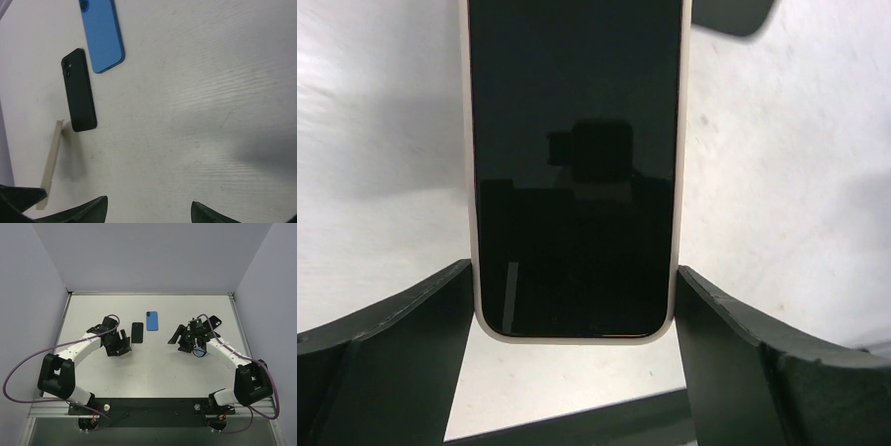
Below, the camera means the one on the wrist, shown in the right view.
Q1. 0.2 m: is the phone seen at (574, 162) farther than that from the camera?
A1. no

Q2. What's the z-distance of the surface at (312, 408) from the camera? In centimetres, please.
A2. 6.0 cm

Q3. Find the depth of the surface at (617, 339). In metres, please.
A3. 0.151 m

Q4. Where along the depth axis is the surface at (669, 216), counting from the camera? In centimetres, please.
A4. 13.8 cm

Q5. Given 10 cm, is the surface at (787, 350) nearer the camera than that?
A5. yes

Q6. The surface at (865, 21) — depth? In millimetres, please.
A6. 214 mm

